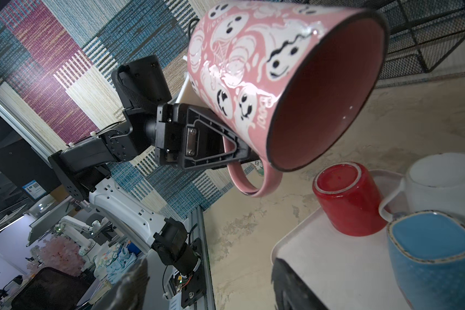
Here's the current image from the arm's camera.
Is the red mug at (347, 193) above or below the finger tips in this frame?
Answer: Above.
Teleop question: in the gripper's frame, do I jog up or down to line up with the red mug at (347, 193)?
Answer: Down.
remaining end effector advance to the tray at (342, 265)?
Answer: 132 mm.
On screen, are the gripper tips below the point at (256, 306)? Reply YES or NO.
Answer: NO.
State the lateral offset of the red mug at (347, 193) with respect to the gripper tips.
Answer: 206 mm right.
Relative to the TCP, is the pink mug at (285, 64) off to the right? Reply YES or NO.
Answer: YES.
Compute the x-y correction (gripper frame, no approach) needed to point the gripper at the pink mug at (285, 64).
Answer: 35 mm right / 88 mm up.
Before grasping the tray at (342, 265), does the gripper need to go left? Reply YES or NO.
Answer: NO.
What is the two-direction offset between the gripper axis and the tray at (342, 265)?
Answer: 206 mm right / 176 mm down.
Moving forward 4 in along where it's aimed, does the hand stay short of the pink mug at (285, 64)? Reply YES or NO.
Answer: NO.
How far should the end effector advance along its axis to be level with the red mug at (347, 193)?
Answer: 170 mm.
